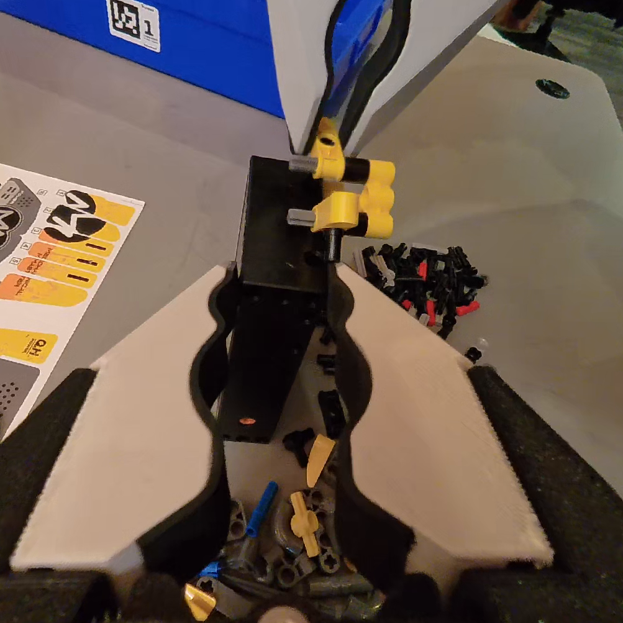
the spot at (192, 66) z distance from camera: 36.0 cm
the spot at (378, 513) z distance from camera: 6.9 cm
the spot at (479, 140) z distance from camera: 41.6 cm
the spot at (551, 36) z distance from camera: 254.5 cm
the spot at (360, 37) z distance from camera: 37.5 cm
the spot at (477, 50) z distance from camera: 52.6 cm
depth at the spot at (270, 209): 14.8 cm
